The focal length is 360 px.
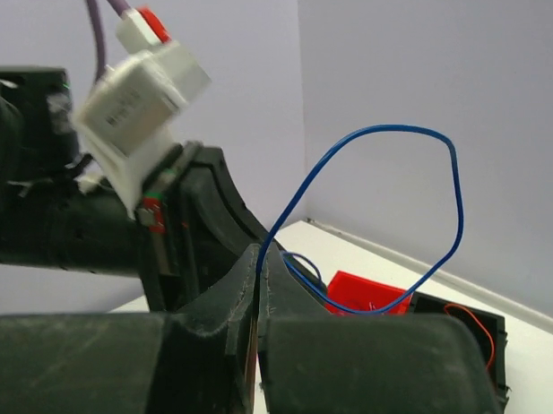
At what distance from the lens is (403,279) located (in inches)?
27.00

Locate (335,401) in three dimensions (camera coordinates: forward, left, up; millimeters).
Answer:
(29, -5, -16)

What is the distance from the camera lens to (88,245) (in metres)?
0.197

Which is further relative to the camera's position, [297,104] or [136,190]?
[297,104]

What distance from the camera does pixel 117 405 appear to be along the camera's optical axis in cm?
2.9

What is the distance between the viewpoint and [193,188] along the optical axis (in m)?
0.171

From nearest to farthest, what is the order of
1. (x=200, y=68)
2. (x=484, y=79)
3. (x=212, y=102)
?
1. (x=200, y=68)
2. (x=484, y=79)
3. (x=212, y=102)

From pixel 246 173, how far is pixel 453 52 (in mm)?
450

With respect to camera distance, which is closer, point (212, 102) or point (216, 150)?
point (216, 150)

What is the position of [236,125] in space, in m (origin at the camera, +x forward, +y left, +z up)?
(0.729, 0.083, 0.169)

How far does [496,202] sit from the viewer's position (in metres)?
0.584

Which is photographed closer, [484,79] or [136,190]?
[136,190]

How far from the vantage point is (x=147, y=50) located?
0.465 ft

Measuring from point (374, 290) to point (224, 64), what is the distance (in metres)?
0.489

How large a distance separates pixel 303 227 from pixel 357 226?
133 mm

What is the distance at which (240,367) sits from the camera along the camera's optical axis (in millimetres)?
71

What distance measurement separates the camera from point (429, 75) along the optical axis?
597 mm

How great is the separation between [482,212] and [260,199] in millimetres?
456

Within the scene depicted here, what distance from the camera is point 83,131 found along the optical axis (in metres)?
0.145

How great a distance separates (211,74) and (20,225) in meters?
0.526

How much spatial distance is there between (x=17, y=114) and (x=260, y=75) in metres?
0.607

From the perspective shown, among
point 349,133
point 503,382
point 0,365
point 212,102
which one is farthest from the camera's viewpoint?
point 349,133

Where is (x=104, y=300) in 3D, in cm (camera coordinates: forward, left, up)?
(66.1, 32.5, -17.7)
